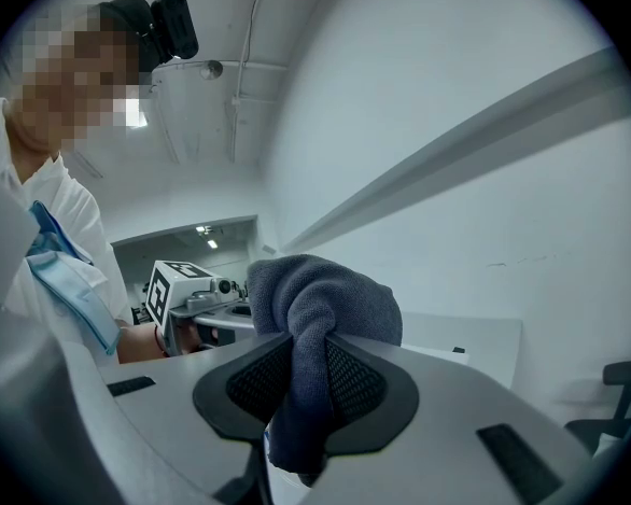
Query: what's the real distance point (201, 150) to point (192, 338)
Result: That's roughly 119.9 inches.
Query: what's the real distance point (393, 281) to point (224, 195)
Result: That's roughly 99.6 inches.
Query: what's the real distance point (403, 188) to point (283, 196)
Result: That's roughly 54.4 inches.
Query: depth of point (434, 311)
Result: Maybe 27.9 inches.
